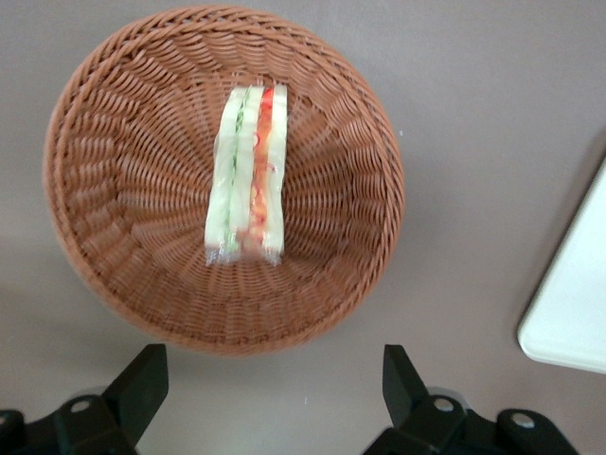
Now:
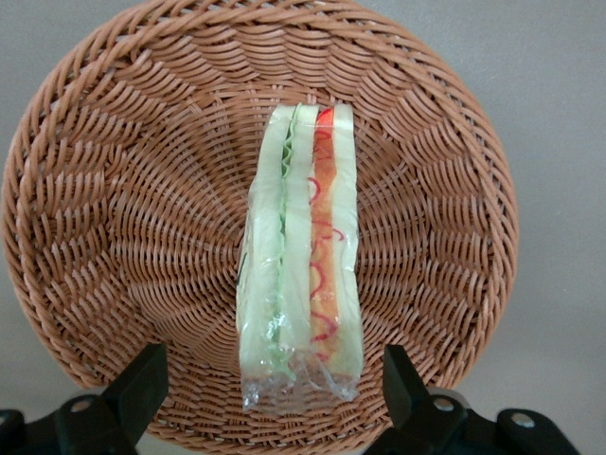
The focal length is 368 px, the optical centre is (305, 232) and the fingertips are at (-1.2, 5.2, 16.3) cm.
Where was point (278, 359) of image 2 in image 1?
[227, 235]
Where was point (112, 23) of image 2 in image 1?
[119, 32]
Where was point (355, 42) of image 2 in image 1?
[279, 42]
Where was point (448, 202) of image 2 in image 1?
[359, 153]
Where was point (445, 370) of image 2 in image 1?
[362, 277]
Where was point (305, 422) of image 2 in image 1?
[267, 324]
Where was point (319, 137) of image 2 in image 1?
[263, 108]
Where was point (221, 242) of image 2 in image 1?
[199, 189]
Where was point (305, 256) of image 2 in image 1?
[248, 180]
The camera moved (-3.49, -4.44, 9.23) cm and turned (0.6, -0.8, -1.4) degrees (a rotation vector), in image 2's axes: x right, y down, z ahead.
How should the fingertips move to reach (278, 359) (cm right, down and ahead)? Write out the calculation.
Match in image 1: (227, 235)
Lens distortion: small
With the camera's turn undone = (227, 235) rotated by (-0.6, 0.8, 1.4) degrees = (232, 237)
Parallax in y = 237 - 359 = -122 px
Pixels from centre = 237 - 232 = 5 px
Depth = (focal length × move down - pixels from centre × move ahead) / parallax = (368 × (-4.44) - 5 × 9.23) / (-122) = (-1633.92 - 46.15) / (-122) = -1680.07 / (-122) = 13.8 cm
Right of the camera = (x - centre x) × depth / focal length = (278 - 305) × 13.8 / 368 = -1.0 cm
Down from the camera = (y - centre y) × depth / focal length = (359 - 232) × 13.8 / 368 = 4.8 cm
Offset = (right, down, depth) - fingertips = (-1.0, 4.8, 13.8) - (-1.2, 5.2, 16.3) = (0.2, -0.4, -2.5) cm
Would closing now pinch that exact spot? yes
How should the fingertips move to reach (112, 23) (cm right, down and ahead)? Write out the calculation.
Match in image 1: (119, 32)
Lens distortion: small
With the camera's turn undone = (119, 32) rotated by (-0.6, 0.8, 1.4) degrees = (131, 34)
Parallax in x = 131 - 112 = 19 px
Pixels from centre = 131 - 305 = -174 px
Depth = (focal length × move right - pixels from centre × move ahead) / parallax = (368 × (-3.49) - (-174) × 9.23) / 19 = (-1284.32 - (-1606.02)) / 19 = 321.7 / 19 = 16.9 cm
Right of the camera = (x - centre x) × depth / focal length = (112 - 305) × 16.9 / 368 = -8.9 cm
Down from the camera = (y - centre y) × depth / focal length = (23 - 232) × 16.9 / 368 = -9.6 cm
Offset = (right, down, depth) - fingertips = (-8.9, -9.6, 16.9) - (-1.2, 5.2, 16.3) = (-7.7, -14.8, 0.6) cm
Would closing now pinch that exact spot? no
